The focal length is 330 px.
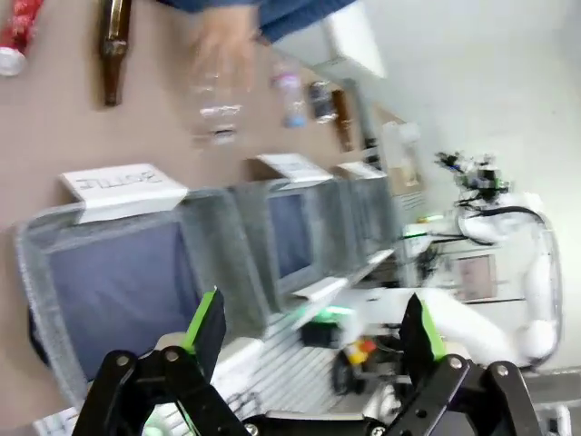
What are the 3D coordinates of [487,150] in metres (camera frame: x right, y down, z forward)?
(1.901, -0.700, 2.732)

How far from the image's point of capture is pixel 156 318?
1.362 ft

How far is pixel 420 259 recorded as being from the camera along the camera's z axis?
208.1cm

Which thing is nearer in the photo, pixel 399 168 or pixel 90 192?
pixel 90 192

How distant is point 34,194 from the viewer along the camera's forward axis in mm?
300

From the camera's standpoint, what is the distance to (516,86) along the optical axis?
2.411m

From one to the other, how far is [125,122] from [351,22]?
4.520ft

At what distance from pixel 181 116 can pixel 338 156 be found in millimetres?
561

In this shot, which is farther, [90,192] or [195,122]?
[195,122]

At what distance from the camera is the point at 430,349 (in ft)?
0.337

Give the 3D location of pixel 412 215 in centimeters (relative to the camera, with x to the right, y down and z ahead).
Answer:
(83.3, -4.9, 215.1)

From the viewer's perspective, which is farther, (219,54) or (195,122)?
(195,122)

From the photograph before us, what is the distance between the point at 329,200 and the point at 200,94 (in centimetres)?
36.3

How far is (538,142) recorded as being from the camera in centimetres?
241.3

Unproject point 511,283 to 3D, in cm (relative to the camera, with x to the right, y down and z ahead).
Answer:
(209.7, 57.8, 260.4)

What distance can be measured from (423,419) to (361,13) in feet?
6.447

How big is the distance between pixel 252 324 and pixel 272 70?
23.35 inches

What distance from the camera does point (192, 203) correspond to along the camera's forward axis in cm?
46.3

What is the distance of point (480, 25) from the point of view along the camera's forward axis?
225.1 centimetres

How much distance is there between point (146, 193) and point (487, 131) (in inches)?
127.00

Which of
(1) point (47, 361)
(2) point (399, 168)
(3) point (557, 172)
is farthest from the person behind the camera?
(3) point (557, 172)

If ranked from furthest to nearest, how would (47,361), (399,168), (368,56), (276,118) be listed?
1. (399,168)
2. (368,56)
3. (276,118)
4. (47,361)

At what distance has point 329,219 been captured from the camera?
744mm
